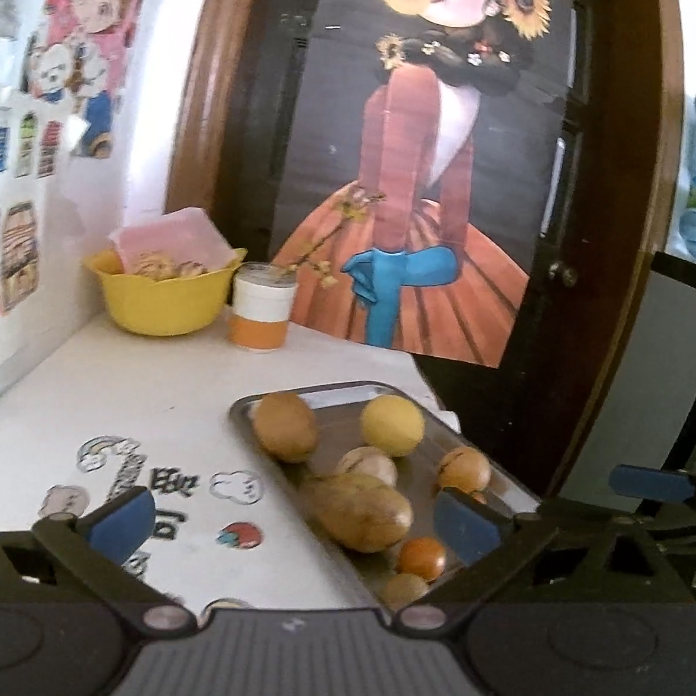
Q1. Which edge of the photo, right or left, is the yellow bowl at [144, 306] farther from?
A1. right

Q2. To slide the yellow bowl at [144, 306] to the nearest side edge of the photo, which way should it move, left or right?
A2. left

